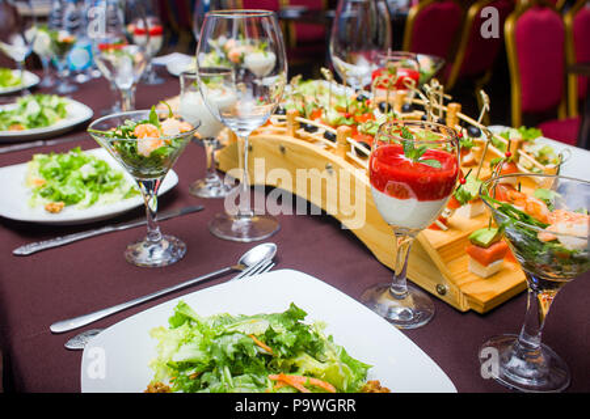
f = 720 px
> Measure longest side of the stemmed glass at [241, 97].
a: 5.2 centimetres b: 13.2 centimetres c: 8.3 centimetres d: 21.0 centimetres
d
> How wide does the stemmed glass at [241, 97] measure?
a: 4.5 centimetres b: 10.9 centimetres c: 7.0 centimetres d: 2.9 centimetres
c
